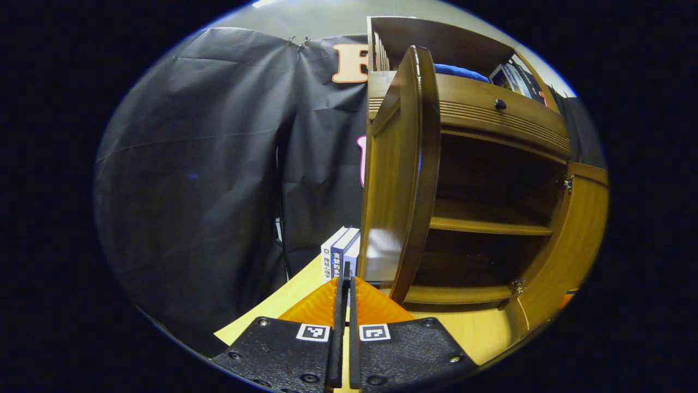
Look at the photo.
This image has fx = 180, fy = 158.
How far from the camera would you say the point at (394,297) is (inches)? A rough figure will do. 5 inches
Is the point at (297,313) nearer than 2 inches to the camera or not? no
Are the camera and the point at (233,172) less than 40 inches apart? yes
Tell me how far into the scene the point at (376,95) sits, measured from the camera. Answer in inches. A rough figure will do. 11 inches
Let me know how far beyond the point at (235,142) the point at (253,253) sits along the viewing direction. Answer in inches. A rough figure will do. 6 inches
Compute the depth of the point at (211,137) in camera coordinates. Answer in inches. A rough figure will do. 15 inches
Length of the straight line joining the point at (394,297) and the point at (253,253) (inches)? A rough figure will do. 26 inches
